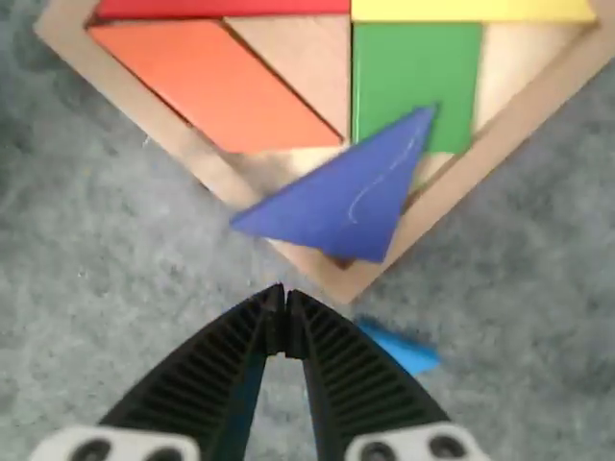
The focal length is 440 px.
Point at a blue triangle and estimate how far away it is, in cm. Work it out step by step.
Location: (340, 210)
Edges: (329, 161), (385, 255)
Span in pixels = sqrt((385 - 329)^2 + (255 - 161)^2) = 109 px
True span: about 3.3 cm
Distance from the camera = focal length * true span / span in pixels = 440 * 3.3 / 109 = 13.3 cm
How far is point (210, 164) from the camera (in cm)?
12.9
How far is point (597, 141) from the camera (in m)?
0.139
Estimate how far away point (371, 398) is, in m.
0.086
